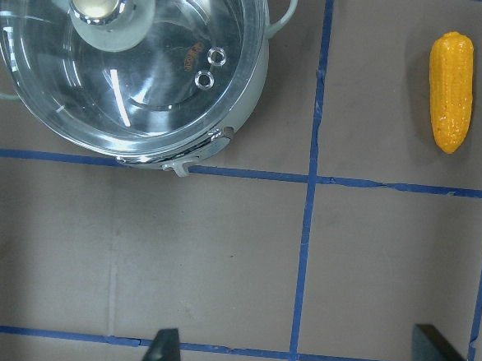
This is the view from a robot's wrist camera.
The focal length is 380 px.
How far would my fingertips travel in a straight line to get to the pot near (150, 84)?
~353 mm
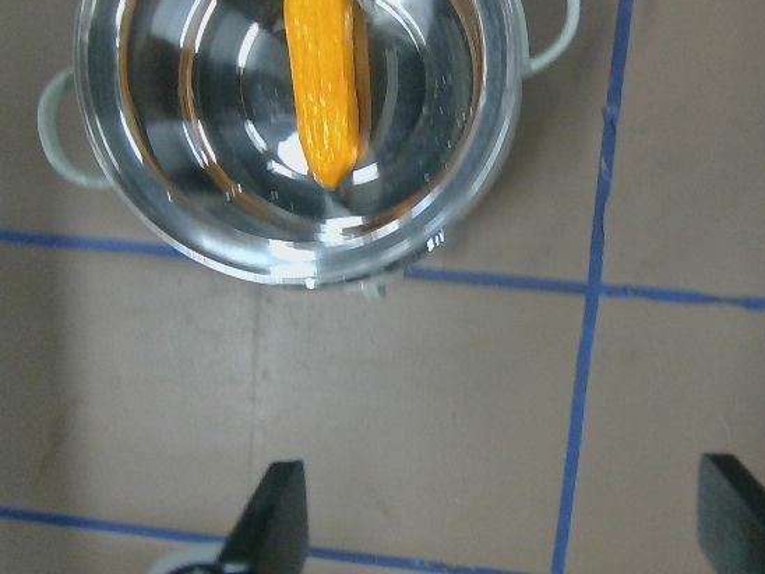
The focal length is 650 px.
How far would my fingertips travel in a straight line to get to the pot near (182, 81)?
~335 mm
